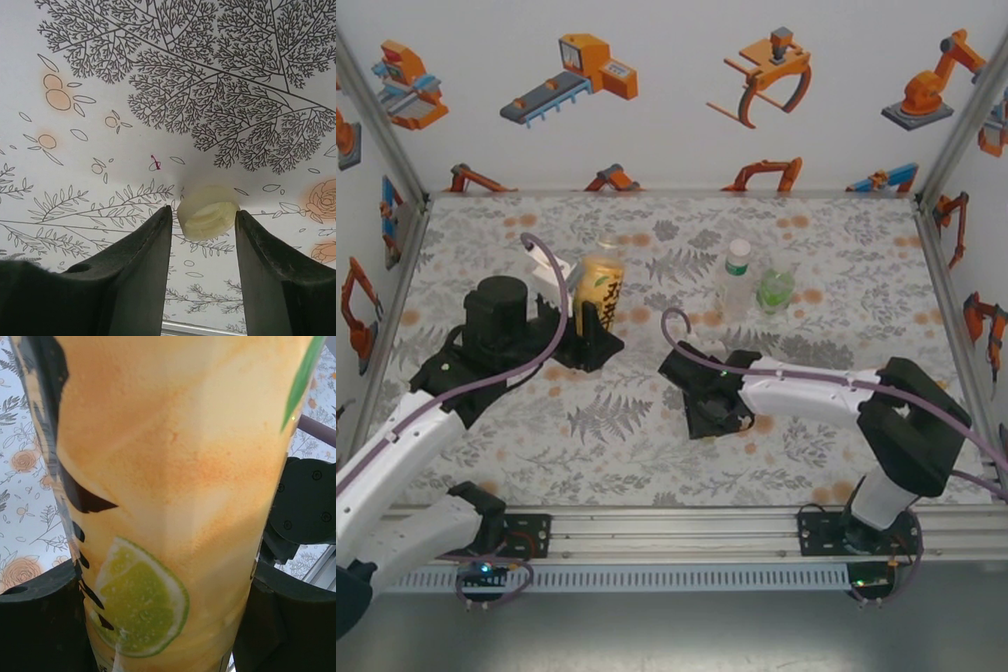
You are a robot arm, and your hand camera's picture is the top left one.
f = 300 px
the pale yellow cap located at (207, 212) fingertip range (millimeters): 4
